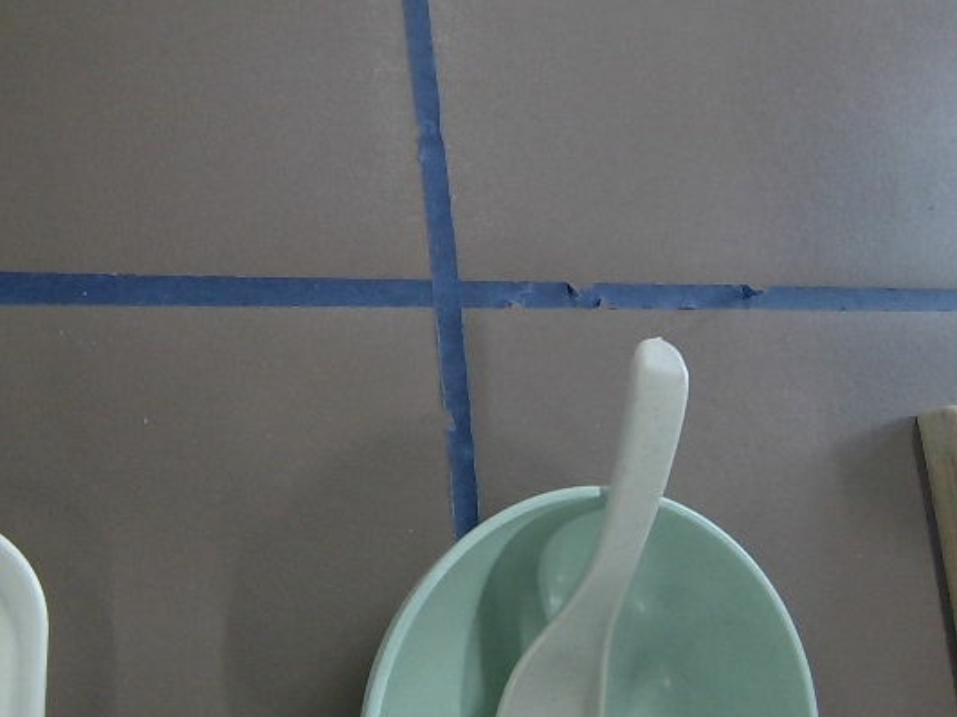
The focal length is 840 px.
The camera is 26 cm above the table.
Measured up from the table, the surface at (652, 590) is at 3 cm.
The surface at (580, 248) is 0 cm above the table.
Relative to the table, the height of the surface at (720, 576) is 5 cm.
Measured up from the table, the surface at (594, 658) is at 3 cm.
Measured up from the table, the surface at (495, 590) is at 2 cm.
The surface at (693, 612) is 3 cm above the table.
